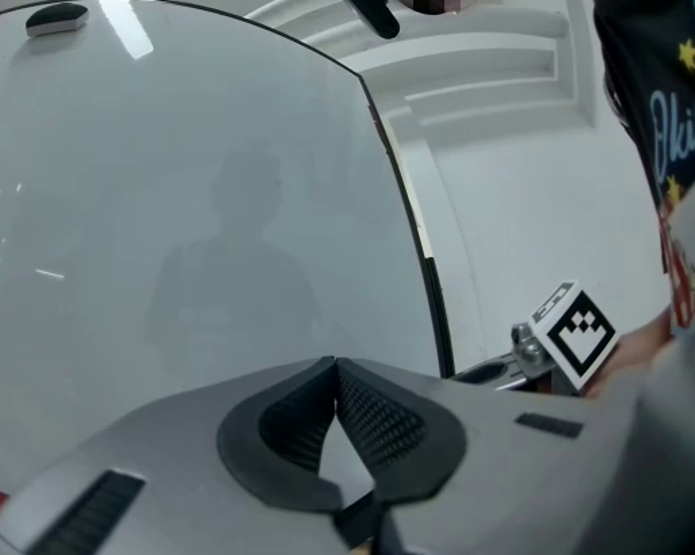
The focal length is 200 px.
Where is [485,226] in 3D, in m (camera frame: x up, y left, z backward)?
(0.165, -0.477, -0.620)

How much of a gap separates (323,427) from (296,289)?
0.132 meters

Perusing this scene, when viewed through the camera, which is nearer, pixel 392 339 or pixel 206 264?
pixel 206 264

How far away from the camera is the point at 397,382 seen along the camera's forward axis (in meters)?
0.084

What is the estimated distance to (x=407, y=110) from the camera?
2.223 ft

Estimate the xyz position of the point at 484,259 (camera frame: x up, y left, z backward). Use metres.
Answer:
(0.053, -0.456, -0.616)

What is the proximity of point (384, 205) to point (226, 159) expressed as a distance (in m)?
0.251

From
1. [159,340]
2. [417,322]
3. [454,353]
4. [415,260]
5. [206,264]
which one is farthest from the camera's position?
[454,353]

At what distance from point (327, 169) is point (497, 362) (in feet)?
1.093

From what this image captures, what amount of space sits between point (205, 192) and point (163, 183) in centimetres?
4.1

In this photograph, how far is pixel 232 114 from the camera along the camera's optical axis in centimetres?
18.4

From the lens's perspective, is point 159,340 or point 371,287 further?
point 371,287

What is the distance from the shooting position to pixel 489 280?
608mm

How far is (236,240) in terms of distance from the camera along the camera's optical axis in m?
0.172

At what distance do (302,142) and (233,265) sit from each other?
20.3 cm

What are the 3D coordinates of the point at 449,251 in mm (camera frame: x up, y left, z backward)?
(80, -327, -620)

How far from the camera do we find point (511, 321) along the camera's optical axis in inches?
22.74

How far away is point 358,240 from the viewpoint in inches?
10.88

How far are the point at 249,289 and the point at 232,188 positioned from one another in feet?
0.341

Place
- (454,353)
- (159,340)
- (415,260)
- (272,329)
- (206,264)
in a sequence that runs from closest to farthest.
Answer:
(159,340)
(206,264)
(272,329)
(415,260)
(454,353)

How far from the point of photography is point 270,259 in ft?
0.628

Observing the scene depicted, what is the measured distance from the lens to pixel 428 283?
37.0 cm

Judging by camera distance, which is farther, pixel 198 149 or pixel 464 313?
pixel 464 313
